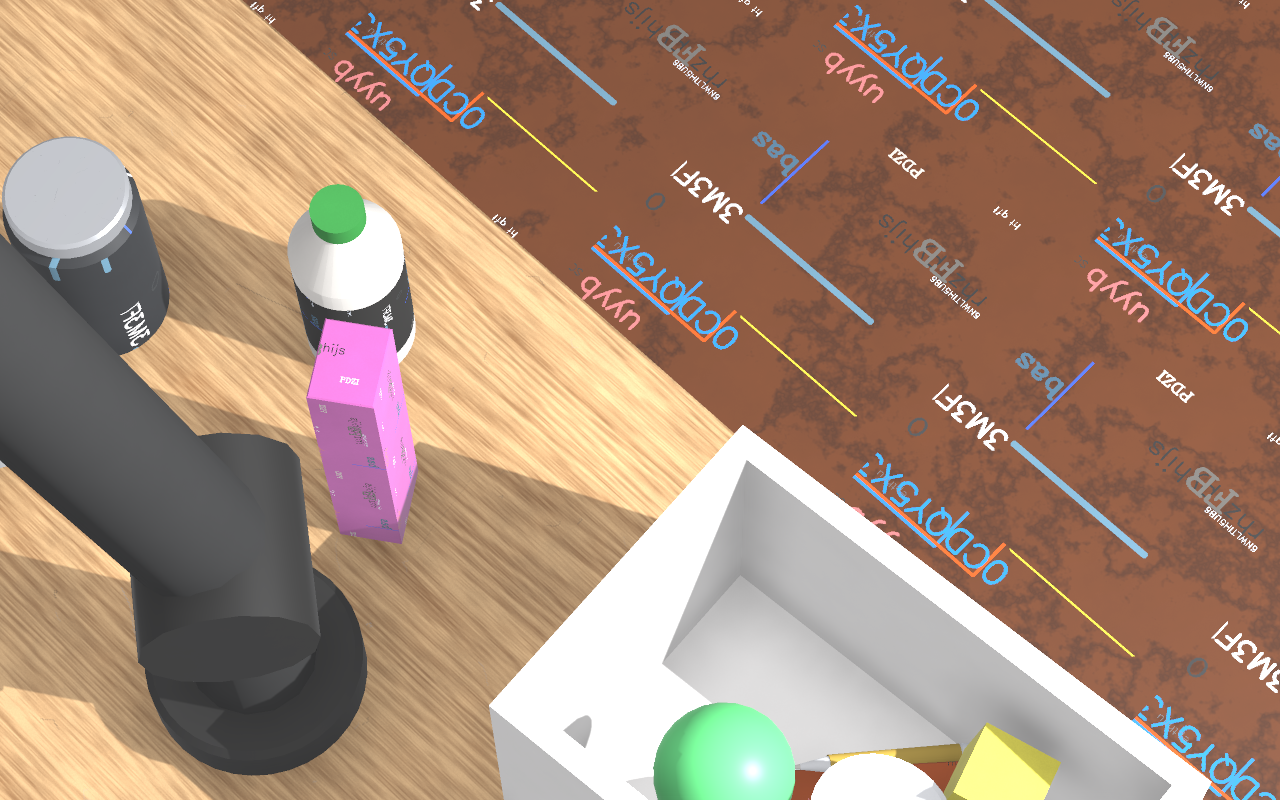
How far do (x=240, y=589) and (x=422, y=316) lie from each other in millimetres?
344

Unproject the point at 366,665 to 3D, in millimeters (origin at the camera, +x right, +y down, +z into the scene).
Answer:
(-152, 148, 1811)

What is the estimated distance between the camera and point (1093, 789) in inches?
66.77

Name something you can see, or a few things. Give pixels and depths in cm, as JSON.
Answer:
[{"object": "jar", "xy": [88, 237], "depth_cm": 177.1}, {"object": "bottle", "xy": [350, 267], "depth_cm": 178.4}]

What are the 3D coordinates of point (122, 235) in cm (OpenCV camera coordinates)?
(-28.4, -9.0, 179.1)

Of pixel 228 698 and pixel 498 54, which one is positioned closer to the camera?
pixel 228 698

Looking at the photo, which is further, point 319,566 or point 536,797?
point 319,566

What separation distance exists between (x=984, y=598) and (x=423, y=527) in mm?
873

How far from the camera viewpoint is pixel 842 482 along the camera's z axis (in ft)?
8.75

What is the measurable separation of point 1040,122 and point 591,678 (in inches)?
47.94

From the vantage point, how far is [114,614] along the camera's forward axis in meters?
1.83

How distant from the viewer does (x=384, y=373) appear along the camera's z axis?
169.1 centimetres

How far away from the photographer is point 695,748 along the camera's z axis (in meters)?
1.65

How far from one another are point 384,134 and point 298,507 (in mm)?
372

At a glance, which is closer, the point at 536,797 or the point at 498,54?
the point at 536,797

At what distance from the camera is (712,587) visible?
1.80 metres

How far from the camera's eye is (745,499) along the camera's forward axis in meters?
1.73

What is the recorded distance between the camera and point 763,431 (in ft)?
8.81
